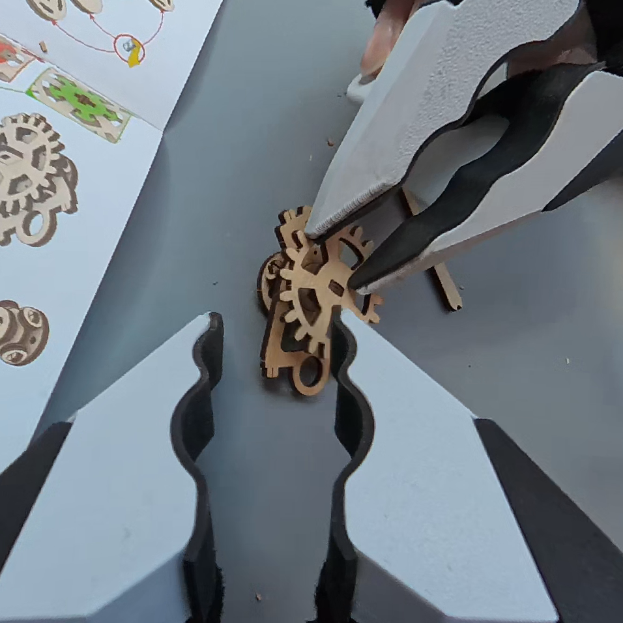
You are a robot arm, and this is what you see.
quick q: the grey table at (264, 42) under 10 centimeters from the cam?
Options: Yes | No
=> No
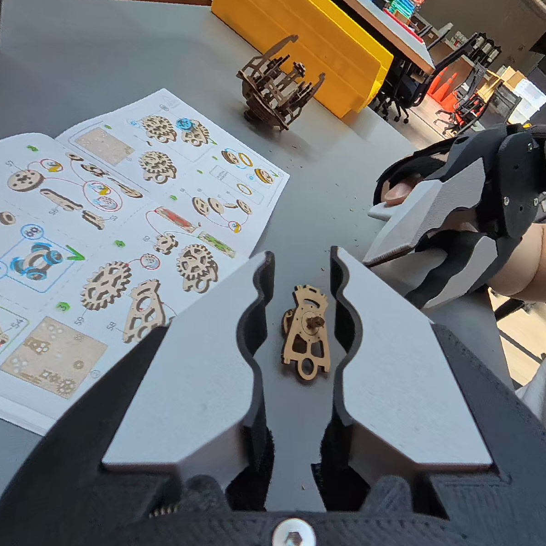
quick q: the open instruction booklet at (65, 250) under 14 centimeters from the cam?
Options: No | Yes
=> No
